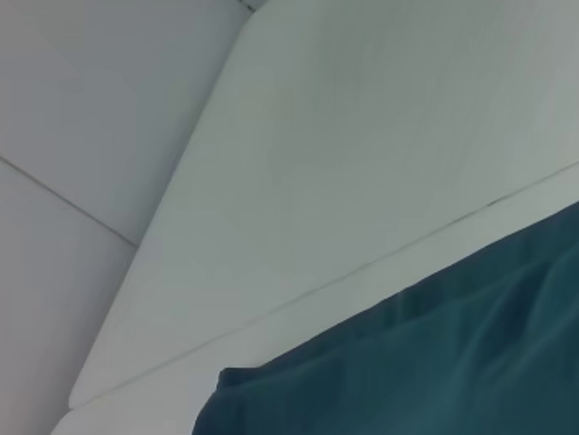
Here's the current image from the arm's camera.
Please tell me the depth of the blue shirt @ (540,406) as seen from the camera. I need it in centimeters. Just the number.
42.0
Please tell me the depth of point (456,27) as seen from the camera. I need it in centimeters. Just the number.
72.4
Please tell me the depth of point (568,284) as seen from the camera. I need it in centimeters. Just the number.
44.8
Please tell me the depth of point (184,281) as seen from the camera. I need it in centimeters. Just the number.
90.6
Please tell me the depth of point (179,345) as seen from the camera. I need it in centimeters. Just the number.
82.5
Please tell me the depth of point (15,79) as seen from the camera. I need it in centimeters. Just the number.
110.7
